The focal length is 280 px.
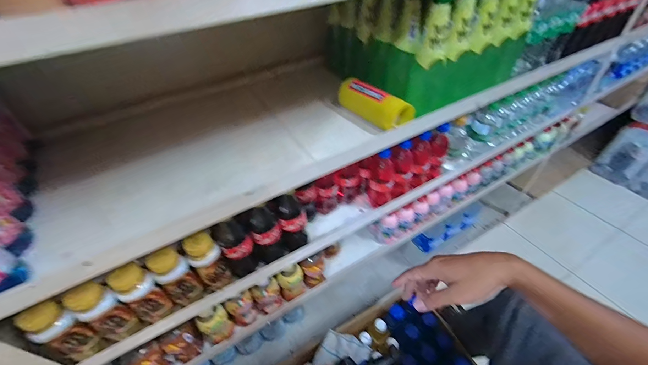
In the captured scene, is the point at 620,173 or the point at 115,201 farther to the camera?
the point at 620,173

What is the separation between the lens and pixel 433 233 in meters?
1.025

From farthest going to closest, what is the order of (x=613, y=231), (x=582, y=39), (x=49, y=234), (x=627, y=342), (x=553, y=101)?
(x=613, y=231) → (x=553, y=101) → (x=582, y=39) → (x=49, y=234) → (x=627, y=342)

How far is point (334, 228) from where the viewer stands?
658 millimetres

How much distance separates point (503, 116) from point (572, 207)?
1033 millimetres

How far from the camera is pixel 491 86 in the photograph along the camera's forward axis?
1.968 feet

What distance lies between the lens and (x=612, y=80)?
3.132 feet

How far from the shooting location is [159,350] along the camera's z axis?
1.832 ft

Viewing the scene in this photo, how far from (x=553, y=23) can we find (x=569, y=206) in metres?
1.169

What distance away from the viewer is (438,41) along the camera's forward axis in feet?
1.455

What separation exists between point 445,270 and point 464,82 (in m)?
0.364

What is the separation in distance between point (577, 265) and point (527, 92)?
114.5 centimetres

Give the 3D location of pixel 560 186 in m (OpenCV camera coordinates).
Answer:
(1.193, 0.022, 1.409)

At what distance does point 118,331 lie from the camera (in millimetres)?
448

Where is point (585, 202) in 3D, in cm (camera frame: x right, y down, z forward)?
(127.8, 9.8, 136.8)

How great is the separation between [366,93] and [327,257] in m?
0.443

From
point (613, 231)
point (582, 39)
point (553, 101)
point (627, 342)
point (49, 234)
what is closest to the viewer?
point (627, 342)

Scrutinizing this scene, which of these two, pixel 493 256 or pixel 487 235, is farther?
pixel 487 235

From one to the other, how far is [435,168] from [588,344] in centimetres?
42.6

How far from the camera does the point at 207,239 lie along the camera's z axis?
45.8 cm

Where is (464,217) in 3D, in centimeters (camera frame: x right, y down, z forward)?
(53.4, 13.3, 106.2)

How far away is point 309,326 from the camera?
1.039 metres

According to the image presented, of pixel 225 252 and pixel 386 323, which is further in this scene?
pixel 386 323
